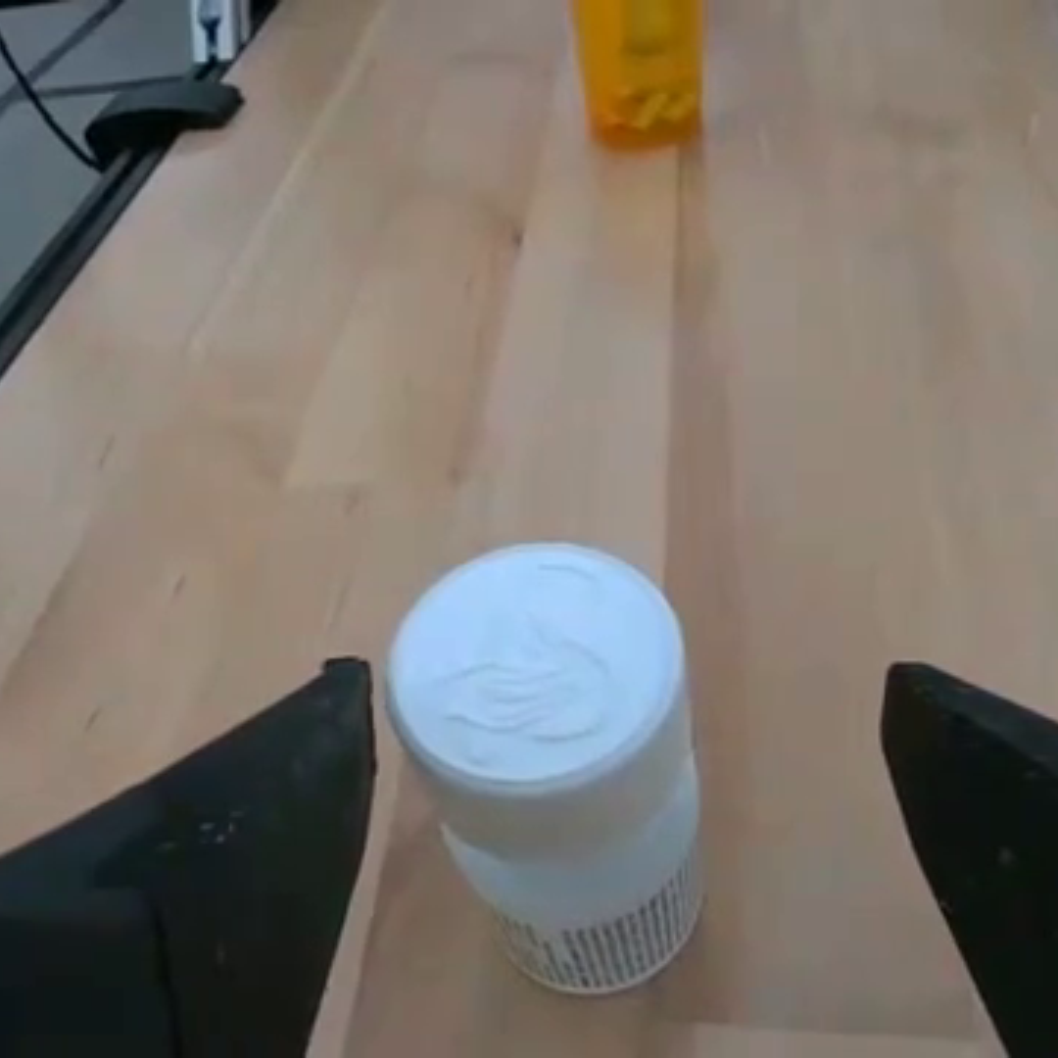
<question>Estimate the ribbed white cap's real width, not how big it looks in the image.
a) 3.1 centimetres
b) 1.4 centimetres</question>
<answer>a)</answer>
